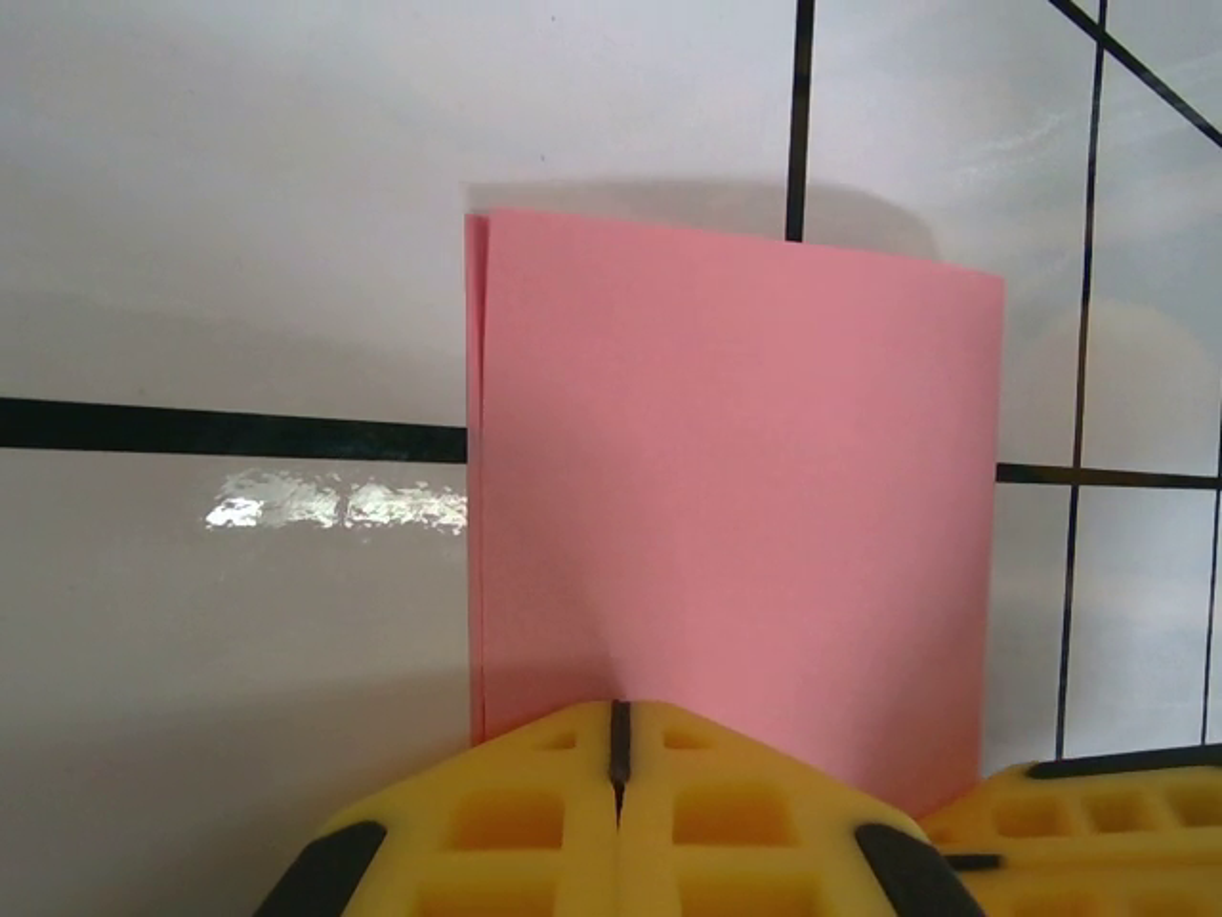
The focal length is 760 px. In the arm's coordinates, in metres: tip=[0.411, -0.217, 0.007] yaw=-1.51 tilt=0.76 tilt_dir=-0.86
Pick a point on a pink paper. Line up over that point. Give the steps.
Pink paper: pixel (736, 434)
Going straight down, the gripper lands at: (605, 731)
Error right in the picture ≈ 0.020 m
Error up in the picture ≈ 0.038 m
Picture right, in the arm's axes = (cos(yaw), sin(yaw)) = (cos(-1.51), sin(-1.51)) = (0.061, -0.998)
Picture up, in the arm's axes = (-sin(yaw), cos(yaw)) = (0.998, 0.061)
Move = error right * picture right + error up * picture up = 0.020 * (0.061, -0.998) + 0.038 * (0.998, 0.061) = (0.039, -0.018) m
Target = tip + move = (0.411, -0.217) + (0.039, -0.018) = (0.450, -0.235) m
Distance to move = sqrt(0.039^2 + (-0.018)^2) = 0.043 m
Already lined up (within 0.02 m)? 0.043 >= 0.02, so no
